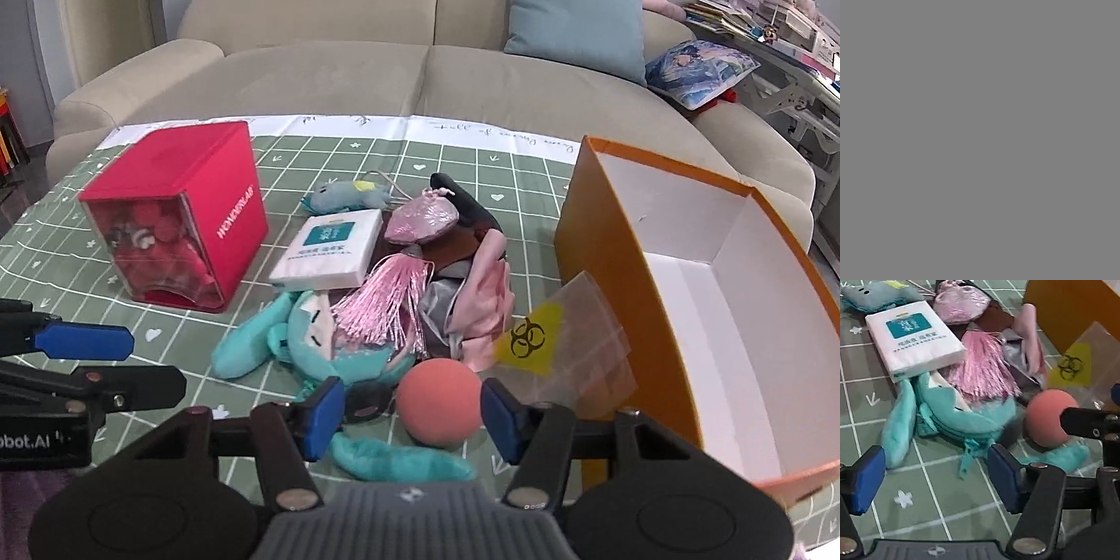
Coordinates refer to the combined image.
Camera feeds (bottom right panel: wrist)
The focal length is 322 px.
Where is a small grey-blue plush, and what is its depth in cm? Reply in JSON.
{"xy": [878, 294], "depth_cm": 34.5}
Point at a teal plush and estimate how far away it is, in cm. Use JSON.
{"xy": [947, 411], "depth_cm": 25.3}
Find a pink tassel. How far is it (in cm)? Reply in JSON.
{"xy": [982, 363], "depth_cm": 29.6}
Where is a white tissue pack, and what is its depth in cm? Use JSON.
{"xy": [913, 342], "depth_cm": 28.6}
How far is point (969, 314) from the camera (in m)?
0.335
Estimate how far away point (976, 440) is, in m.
0.253
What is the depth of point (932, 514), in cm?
22.0
